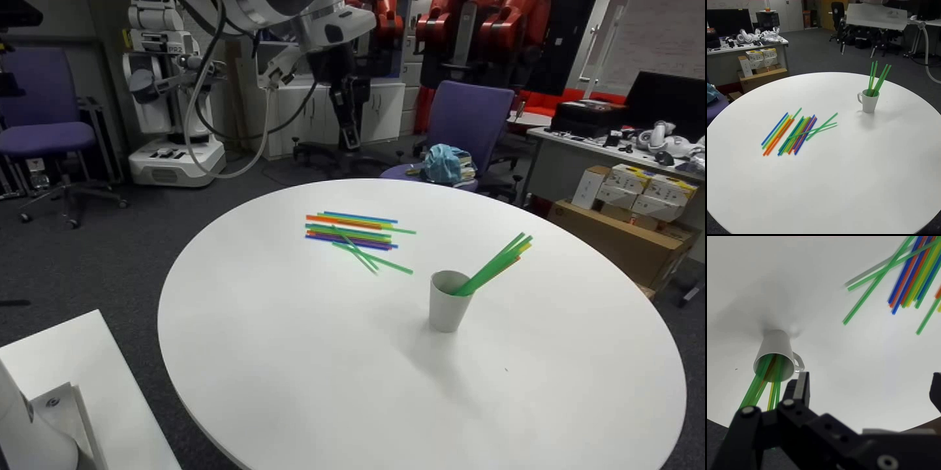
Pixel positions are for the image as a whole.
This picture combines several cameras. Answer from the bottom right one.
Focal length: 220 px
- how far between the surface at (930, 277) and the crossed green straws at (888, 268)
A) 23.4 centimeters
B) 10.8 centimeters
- B
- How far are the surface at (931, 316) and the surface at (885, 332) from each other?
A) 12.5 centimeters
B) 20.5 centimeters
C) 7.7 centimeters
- A
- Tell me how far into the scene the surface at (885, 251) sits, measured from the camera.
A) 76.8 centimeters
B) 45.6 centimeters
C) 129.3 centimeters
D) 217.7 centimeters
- B
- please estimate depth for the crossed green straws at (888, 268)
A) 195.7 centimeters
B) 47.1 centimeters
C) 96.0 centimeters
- B
